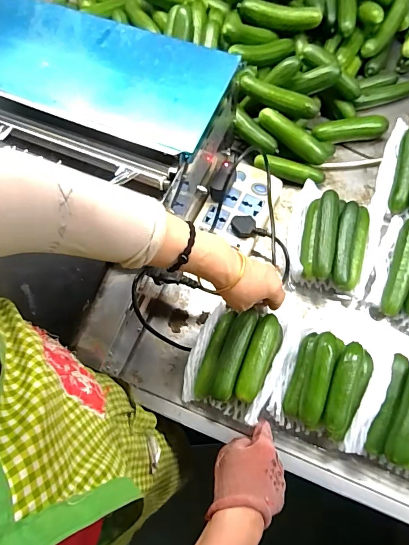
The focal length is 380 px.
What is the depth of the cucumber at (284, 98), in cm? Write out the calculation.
Edge pixels: (239, 82), (318, 114)
Physical span ~ 13.1 cm
Apparent span = sqrt((318 - 239)**2 + (114 - 82)**2) = 85 px
Distance from the camera = focal length * physical span / apparent span = 380 * 13.1 / 85 = 58.6 cm
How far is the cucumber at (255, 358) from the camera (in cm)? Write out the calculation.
Edge pixels: (275, 316), (241, 402)
Physical span ~ 12.3 cm
Apparent span = sqrt((275 - 241)**2 + (402 - 316)**2) = 92 px
Distance from the camera = focal length * physical span / apparent span = 380 * 12.3 / 92 = 50.8 cm
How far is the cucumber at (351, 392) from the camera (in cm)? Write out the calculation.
Edge pixels: (362, 346), (327, 437)
Physical span ~ 12.2 cm
Apparent span = sqrt((362 - 327)**2 + (437 - 346)**2) = 97 px
Distance from the camera = focal length * physical span / apparent span = 380 * 12.2 / 97 = 47.8 cm
